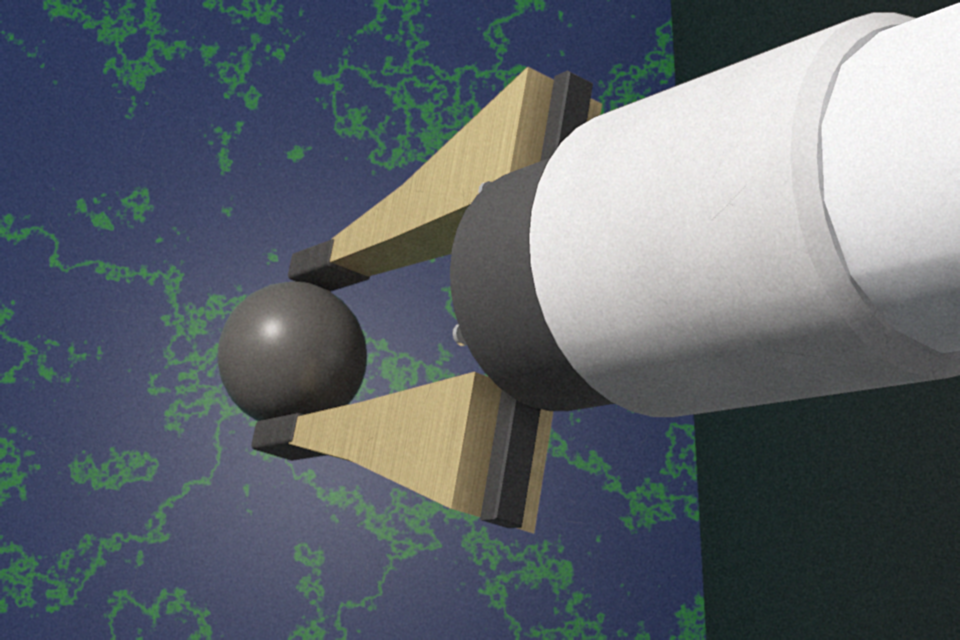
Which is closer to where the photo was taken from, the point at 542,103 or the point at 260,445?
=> the point at 542,103
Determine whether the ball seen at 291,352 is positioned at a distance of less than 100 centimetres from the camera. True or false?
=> true
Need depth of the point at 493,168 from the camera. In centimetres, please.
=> 37.9 centimetres
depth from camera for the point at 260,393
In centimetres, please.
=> 44.1 centimetres
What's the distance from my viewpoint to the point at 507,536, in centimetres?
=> 152.4 centimetres
